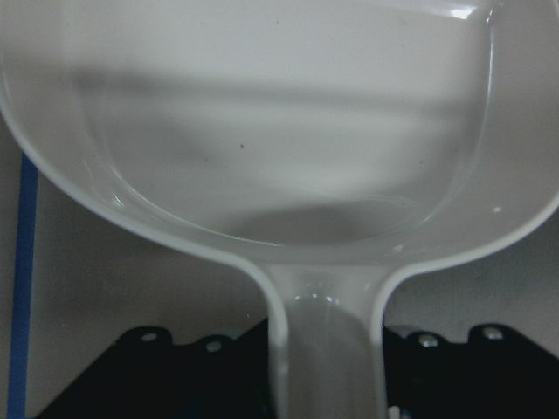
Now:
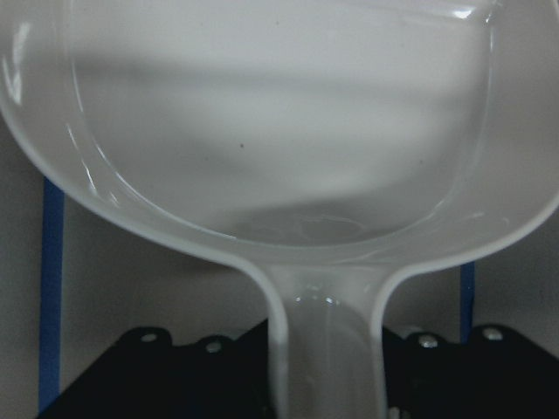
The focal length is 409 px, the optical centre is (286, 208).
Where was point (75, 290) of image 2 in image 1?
[46, 217]
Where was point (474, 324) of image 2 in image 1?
hidden
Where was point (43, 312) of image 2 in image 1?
[19, 235]
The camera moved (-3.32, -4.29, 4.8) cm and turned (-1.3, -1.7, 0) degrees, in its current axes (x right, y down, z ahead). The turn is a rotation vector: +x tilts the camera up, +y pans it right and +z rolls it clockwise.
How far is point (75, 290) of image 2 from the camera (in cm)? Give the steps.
Match in image 1: (46, 217)
Lens distortion: small
Without the rotation = (46, 217) rotated by (1.3, 1.7, 0) degrees = (62, 208)
Shift in y = 208 - 290 = -82 px
Pixels from centre = 208 - 208 = 0 px
Depth = (focal length × move down - pixels from centre × move ahead) / shift = (409 × (-4.29) - 0 × 4.8) / (-82) = (-1754.61 - 0) / (-82) = -1754.61 / (-82) = 21.4 cm
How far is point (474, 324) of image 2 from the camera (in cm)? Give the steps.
Match in image 1: hidden, so can't triangulate
Estimated depth ≈ 26.0 cm
